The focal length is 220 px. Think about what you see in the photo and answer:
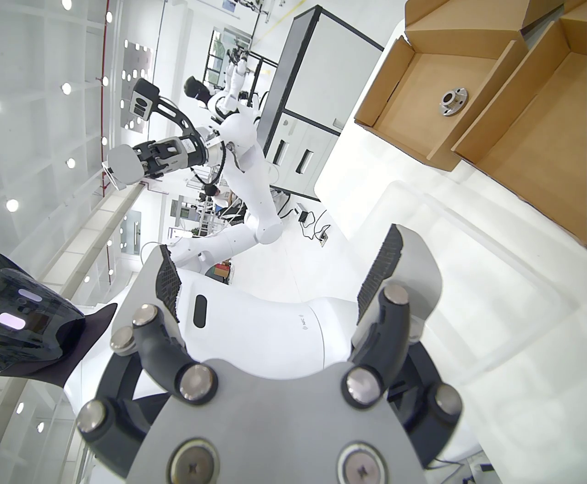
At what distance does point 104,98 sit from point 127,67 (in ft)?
2.330

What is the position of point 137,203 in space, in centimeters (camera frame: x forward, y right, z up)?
(488.8, -318.4, 72.0)

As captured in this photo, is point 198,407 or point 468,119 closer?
point 198,407

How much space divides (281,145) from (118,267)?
18.936 ft

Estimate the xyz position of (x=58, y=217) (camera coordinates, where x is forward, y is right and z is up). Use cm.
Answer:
(370.7, -386.9, 32.9)

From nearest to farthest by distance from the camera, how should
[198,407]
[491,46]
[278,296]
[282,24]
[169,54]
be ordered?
1. [198,407]
2. [491,46]
3. [278,296]
4. [282,24]
5. [169,54]

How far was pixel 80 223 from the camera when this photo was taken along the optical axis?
4.289 metres

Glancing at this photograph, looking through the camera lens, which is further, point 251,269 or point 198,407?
point 251,269

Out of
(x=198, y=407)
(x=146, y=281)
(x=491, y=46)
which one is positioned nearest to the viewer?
(x=198, y=407)

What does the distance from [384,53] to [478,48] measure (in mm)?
360

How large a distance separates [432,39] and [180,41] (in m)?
4.899

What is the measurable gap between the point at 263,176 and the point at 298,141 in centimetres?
58.9

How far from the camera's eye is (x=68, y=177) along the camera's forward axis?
12.310ft

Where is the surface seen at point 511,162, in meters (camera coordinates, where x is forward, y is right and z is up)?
(0.306, 0.361, 0.114)

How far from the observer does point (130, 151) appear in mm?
334

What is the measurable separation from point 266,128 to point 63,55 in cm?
414.9

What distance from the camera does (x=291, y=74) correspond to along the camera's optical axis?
2.734 ft

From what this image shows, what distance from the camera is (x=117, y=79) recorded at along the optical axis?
3876 millimetres

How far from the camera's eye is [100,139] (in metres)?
4.262

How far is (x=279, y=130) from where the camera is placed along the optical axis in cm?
97.3

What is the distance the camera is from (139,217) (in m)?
5.080

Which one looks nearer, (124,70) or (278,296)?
(278,296)

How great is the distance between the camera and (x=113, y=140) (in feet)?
14.484
